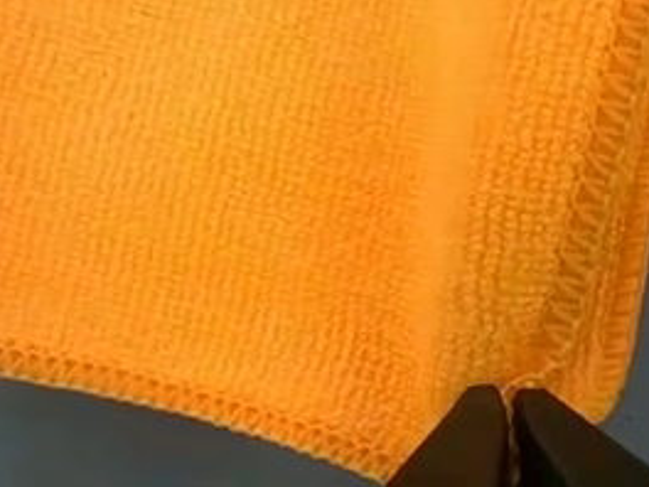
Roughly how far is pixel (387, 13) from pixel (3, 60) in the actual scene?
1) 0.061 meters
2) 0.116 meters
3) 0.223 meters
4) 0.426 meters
1
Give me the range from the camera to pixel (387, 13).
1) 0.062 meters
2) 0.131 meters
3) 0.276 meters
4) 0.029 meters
2
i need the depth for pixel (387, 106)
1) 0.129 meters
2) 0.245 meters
1
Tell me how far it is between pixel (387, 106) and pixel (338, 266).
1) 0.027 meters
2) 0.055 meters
1
